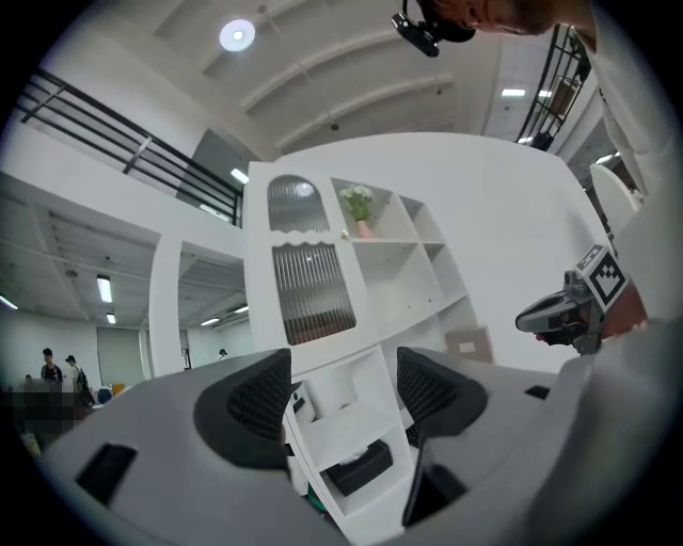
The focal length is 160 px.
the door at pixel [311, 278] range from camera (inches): 15.7
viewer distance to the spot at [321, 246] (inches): 17.6
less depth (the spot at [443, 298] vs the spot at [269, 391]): spot at [269, 391]
